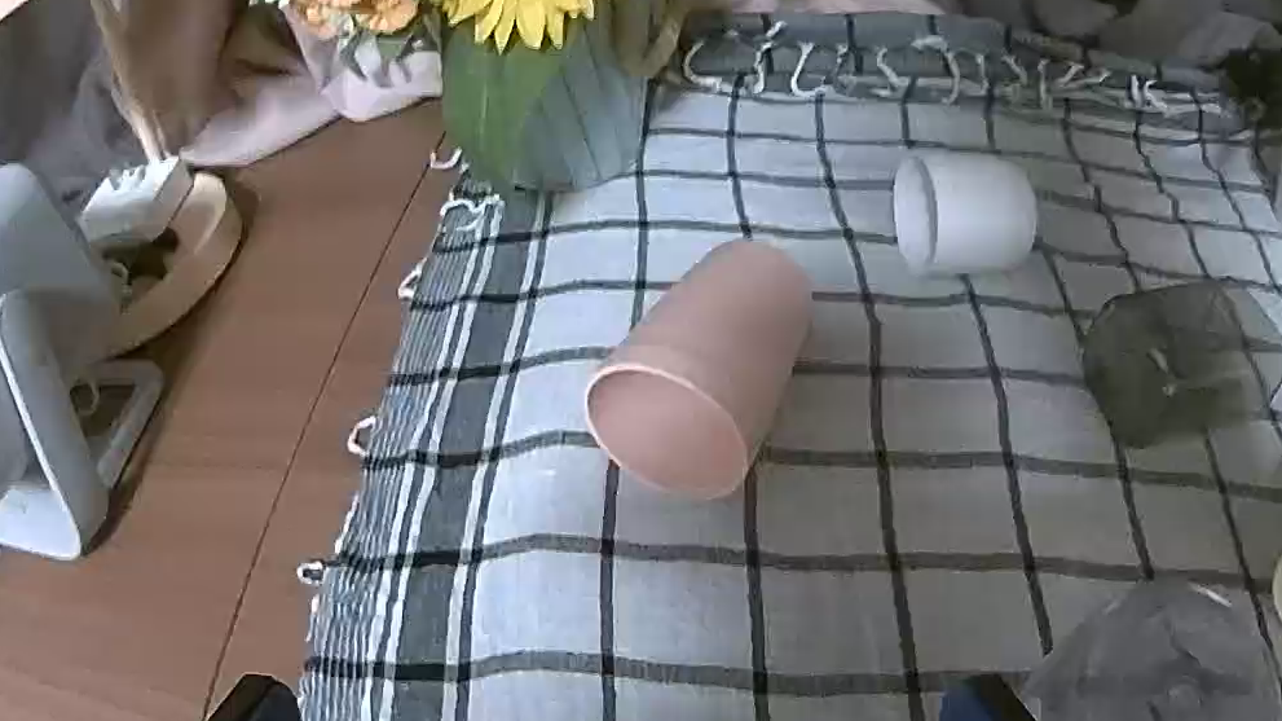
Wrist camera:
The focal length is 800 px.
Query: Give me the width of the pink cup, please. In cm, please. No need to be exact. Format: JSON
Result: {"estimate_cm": 7}
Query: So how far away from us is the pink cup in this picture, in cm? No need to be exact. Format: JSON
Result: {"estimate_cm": 29}
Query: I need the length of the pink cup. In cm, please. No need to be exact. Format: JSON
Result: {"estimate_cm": 12}
